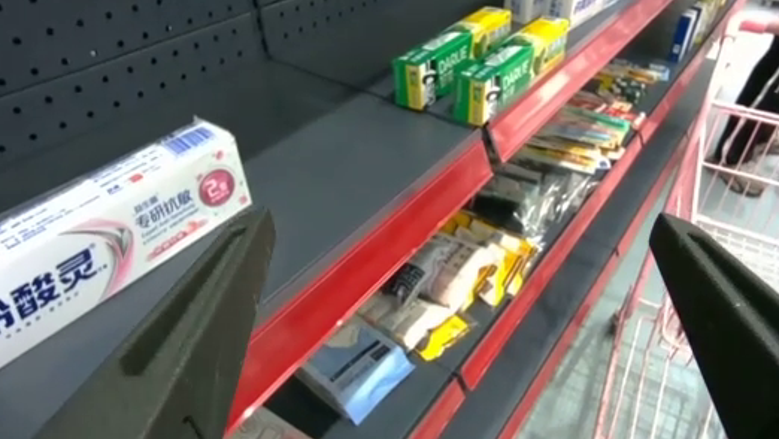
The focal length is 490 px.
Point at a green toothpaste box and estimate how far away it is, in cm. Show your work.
Location: (494, 78)
Opposite edges: (477, 61), (510, 102)
Apparent size = √((510 − 477)² + (102 − 61)²) = 53 px
Actual size ≈ 5.0 cm
Depth = focal length × actual size / apparent size = 490 × 5.0 / 53 = 46.2 cm
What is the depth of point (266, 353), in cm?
30.4
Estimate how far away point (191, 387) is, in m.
0.087
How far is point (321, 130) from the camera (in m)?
0.462
